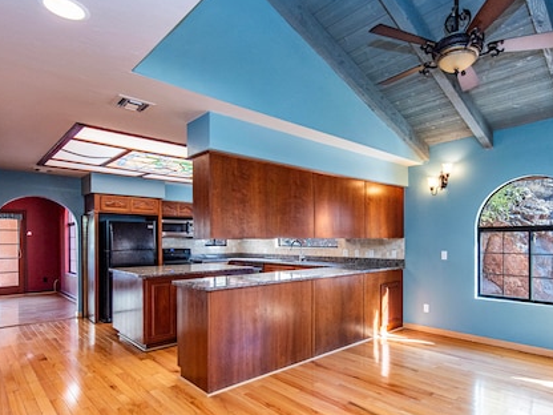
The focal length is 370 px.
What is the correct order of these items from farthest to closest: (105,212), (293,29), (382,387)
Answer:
(105,212) → (293,29) → (382,387)

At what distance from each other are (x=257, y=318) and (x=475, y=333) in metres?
2.79

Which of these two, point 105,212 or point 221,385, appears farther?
point 105,212

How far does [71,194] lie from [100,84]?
14.8ft

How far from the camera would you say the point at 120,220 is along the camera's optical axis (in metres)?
6.15

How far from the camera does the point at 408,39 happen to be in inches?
92.3

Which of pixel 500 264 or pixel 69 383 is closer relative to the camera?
pixel 69 383

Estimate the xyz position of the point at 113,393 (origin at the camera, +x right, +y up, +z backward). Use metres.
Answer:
(-1.33, -1.55, -3.17)

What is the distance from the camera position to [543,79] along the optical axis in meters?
3.30

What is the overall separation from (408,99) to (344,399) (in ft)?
10.5

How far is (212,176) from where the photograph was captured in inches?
132

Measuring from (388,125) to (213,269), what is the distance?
108 inches

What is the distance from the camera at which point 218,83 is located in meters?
2.98

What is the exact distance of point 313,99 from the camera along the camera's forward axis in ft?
12.0

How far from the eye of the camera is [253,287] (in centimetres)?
333

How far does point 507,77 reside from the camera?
11.2ft

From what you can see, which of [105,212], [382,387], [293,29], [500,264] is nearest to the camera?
[382,387]

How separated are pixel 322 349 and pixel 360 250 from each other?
2.10 metres

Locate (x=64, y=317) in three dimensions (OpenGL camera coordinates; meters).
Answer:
(-3.45, -1.84, -6.49)

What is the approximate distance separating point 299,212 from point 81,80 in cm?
221

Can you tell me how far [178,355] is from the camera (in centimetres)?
349

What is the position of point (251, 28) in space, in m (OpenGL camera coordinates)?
(-0.17, 1.45, -3.20)

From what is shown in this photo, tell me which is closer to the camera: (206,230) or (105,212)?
(206,230)
